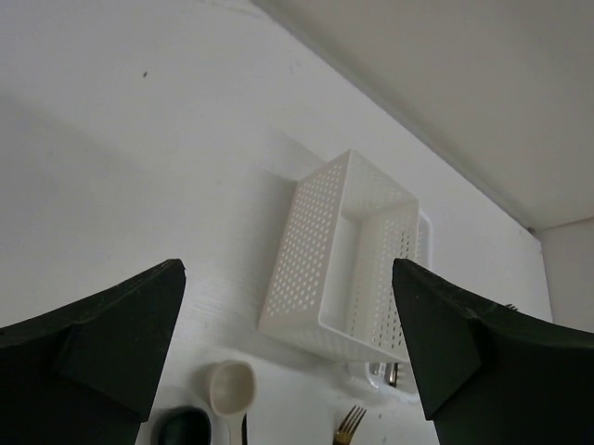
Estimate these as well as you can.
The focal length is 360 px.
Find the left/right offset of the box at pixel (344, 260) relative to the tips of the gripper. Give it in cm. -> 6.5 centimetres right.
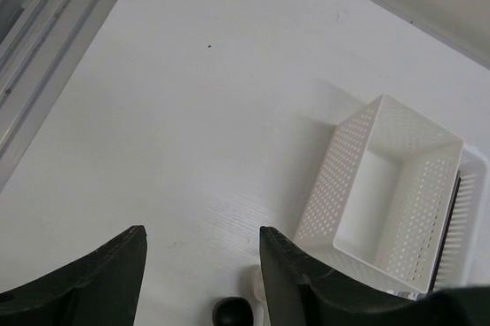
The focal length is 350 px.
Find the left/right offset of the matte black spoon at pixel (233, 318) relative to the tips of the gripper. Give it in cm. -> 2.8 centimetres right.
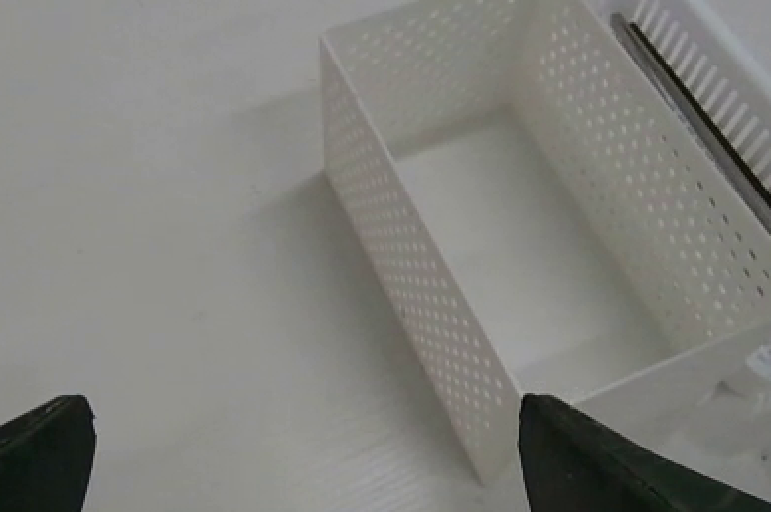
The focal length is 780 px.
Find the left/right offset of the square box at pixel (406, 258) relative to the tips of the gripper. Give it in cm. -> 4.0 centimetres right.
